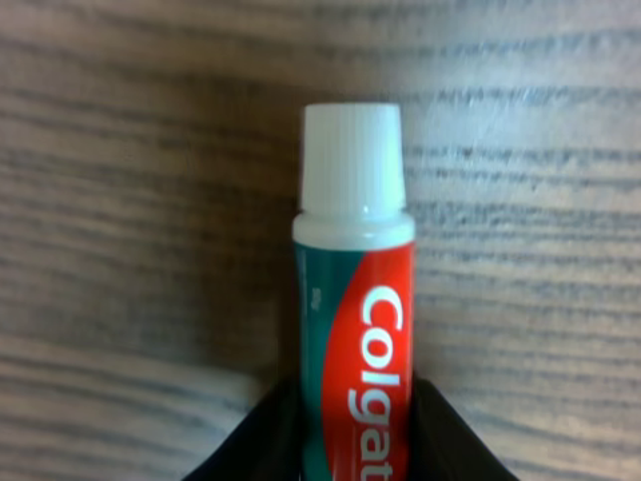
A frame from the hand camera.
(1) How far off is the spot at 493,255 from whoever took this picture, in m? Number only.
Solution: 0.089
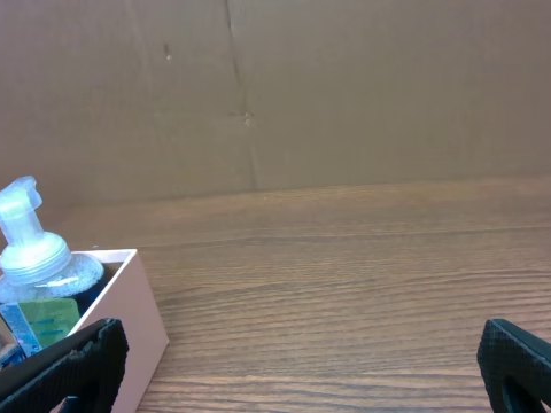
(2) How far off is the spot at 237,299 from whoever took this picture, in m? Number only.
Solution: 0.400
